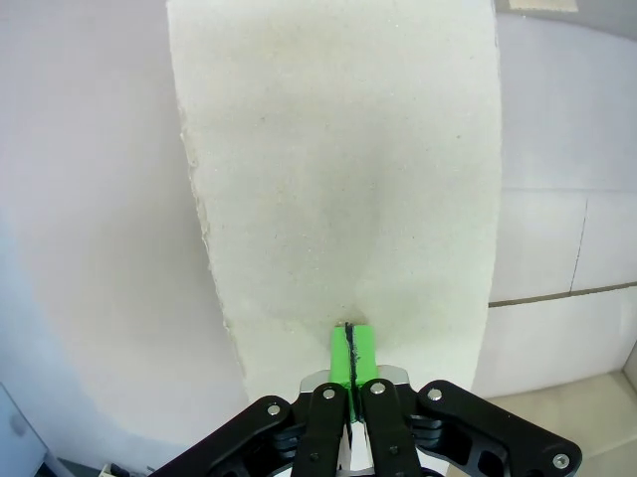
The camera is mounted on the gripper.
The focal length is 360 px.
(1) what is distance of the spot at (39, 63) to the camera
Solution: ~23.1 centimetres.
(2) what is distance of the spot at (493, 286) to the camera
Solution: ~26.9 centimetres.
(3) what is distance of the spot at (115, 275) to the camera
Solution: ~31.1 centimetres.
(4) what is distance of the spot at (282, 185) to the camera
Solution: ~13.1 centimetres.
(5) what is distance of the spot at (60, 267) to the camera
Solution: ~32.0 centimetres.
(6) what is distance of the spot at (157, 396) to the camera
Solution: ~38.1 centimetres.
